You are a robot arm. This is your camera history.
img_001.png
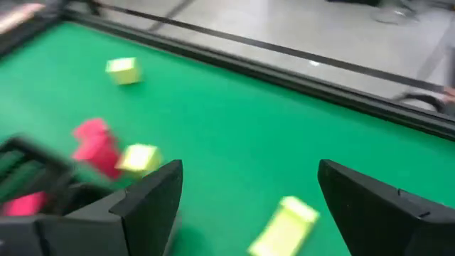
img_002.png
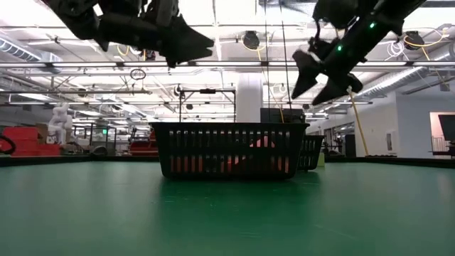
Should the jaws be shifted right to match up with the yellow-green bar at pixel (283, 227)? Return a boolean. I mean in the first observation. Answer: true
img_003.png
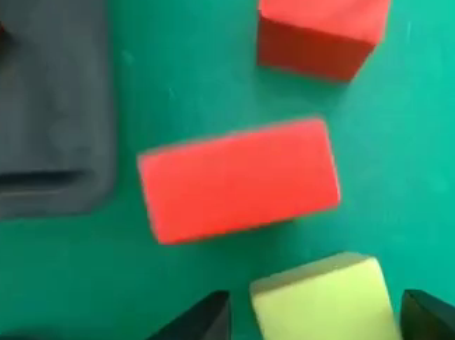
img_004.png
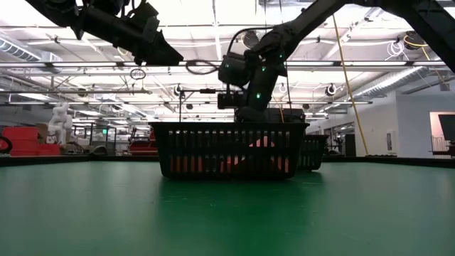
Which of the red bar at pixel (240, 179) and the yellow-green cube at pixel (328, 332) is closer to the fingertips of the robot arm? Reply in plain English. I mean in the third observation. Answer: Closer one's the yellow-green cube.
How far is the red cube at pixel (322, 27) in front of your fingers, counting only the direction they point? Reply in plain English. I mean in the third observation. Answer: 0.5 in.
